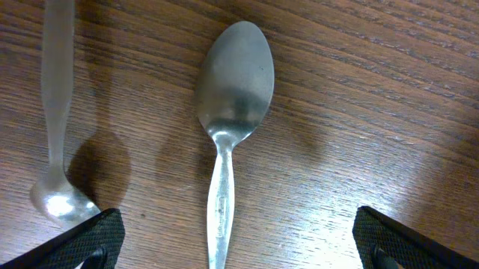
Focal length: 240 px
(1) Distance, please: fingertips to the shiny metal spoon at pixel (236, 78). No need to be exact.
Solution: 5 cm
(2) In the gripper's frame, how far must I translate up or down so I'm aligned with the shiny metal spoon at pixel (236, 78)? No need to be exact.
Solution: 5 cm up
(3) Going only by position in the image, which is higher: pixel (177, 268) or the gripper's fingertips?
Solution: the gripper's fingertips
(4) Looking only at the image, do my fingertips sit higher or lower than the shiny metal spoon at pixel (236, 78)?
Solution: lower
